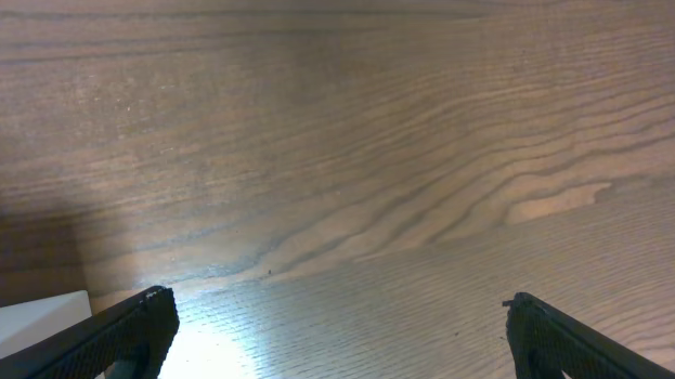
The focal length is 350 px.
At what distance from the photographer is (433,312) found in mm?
313

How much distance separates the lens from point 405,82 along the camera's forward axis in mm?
305

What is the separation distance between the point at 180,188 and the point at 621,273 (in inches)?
16.74

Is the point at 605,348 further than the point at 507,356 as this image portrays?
No

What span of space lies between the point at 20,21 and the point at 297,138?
0.213 m

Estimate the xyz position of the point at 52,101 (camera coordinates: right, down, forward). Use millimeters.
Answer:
(-208, -64, 253)

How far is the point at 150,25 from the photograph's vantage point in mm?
265

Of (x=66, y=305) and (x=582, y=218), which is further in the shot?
(x=582, y=218)

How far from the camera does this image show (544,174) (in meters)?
0.333

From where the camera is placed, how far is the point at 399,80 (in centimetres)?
30.4

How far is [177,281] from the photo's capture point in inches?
10.68

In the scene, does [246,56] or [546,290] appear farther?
[546,290]

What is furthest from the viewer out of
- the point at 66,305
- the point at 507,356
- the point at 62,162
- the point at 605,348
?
the point at 507,356

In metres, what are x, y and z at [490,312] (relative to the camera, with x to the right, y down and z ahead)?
(0.141, 0.114, 0.324)

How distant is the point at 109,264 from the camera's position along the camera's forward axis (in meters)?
0.262

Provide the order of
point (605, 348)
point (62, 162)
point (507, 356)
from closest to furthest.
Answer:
point (605, 348)
point (62, 162)
point (507, 356)

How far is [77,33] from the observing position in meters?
0.256

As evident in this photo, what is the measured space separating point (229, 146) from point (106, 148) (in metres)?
0.089

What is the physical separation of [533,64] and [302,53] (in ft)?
0.714

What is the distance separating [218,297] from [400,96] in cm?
22.4

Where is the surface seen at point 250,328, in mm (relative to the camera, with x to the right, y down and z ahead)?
(-70, 112, 282)

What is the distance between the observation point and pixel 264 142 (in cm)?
28.2

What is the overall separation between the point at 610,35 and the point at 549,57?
0.246 feet
